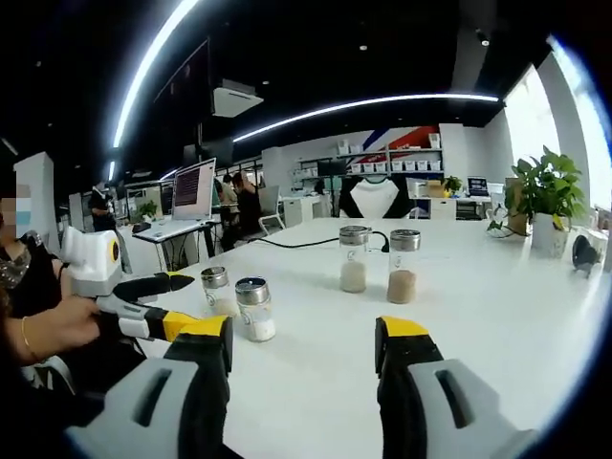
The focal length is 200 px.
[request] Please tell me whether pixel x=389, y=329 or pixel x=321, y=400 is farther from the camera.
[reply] pixel x=321, y=400
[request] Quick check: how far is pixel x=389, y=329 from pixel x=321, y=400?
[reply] 14 centimetres
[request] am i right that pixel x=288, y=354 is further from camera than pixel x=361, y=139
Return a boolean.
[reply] false
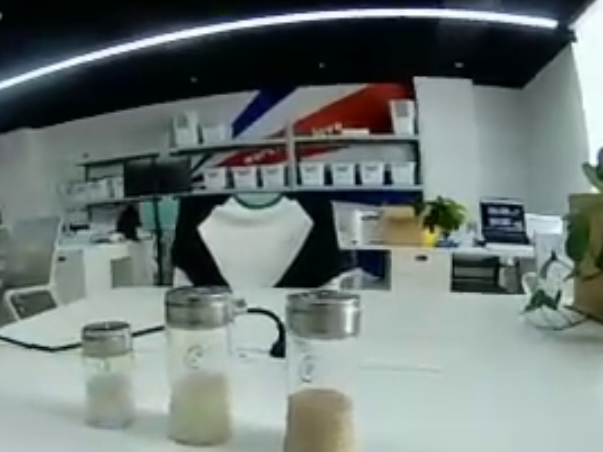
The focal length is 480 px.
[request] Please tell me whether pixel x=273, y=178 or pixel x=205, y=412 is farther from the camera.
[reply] pixel x=273, y=178
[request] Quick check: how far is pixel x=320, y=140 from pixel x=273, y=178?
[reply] 68 centimetres
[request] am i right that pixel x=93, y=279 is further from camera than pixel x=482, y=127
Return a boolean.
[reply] false
